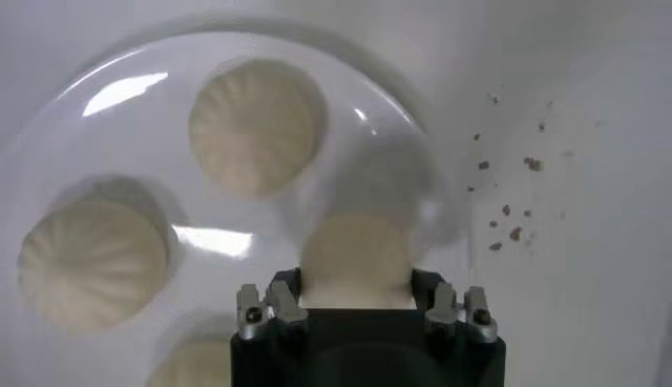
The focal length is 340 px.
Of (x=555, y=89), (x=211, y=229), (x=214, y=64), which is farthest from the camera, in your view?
(x=555, y=89)

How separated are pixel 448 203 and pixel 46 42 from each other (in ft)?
1.058

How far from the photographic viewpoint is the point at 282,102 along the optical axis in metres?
0.248

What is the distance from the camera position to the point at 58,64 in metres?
0.246

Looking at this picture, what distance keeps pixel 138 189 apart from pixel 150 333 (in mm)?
111

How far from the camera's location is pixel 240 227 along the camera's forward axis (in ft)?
0.865

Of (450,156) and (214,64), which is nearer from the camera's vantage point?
(214,64)

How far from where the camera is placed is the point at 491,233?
290 millimetres

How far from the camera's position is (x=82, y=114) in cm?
23.1

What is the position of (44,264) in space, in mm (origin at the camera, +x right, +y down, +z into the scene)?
(-198, 46, 228)

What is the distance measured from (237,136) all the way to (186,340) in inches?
6.39

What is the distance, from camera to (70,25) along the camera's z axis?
24.6 centimetres

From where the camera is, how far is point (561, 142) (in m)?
0.290

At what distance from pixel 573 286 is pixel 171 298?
336 millimetres

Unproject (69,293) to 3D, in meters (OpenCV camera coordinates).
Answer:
(-0.182, 0.067, 0.230)

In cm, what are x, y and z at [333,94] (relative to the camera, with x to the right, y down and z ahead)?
(-0.5, -7.2, 24.7)

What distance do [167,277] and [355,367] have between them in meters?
0.191

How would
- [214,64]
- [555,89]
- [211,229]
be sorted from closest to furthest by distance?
[214,64] → [211,229] → [555,89]

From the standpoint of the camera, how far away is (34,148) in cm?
22.8

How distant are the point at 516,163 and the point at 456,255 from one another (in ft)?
0.302

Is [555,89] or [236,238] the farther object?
[555,89]

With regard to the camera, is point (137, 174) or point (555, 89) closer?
point (137, 174)

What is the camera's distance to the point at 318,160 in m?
0.261
